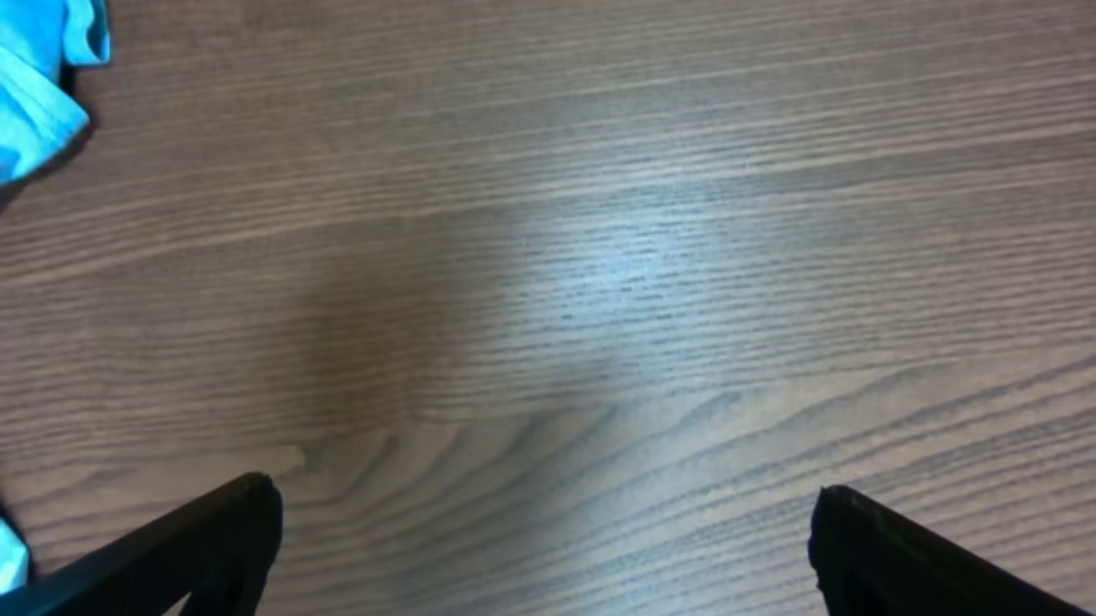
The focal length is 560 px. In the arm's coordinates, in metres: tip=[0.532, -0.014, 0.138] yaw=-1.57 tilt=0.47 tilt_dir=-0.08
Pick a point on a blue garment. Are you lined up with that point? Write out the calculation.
Blue garment: pixel (55, 33)
Spot straight below the gripper: (533, 392)
Error right in the image ≈ -0.184 m
Error up in the image ≈ 0.136 m
Image right, in the arm's axes = (cos(yaw), sin(yaw)) = (cos(-1.57), sin(-1.57)) = (0.001, -1.000)
Image up, in the arm's axes = (-sin(yaw), cos(yaw)) = (1.000, 0.001)
Move = error right × image right + error up × image up = -0.184 × (0.001, -1.000) + 0.136 × (1.000, 0.001) = (0.136, 0.184) m
New position = tip + move = (0.532, -0.014) + (0.136, 0.184) = (0.668, 0.170) m
Distance to move = √(0.136² + 0.184²) = 0.229 m
Lined up (within 0.02 m)? 0.229 ≥ 0.02, so no
